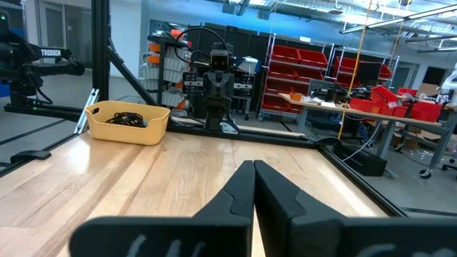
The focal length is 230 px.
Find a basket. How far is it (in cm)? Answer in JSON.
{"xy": [105, 131], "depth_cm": 57.8}
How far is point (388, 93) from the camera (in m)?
2.48
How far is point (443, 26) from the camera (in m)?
4.55
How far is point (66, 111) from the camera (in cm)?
72.3
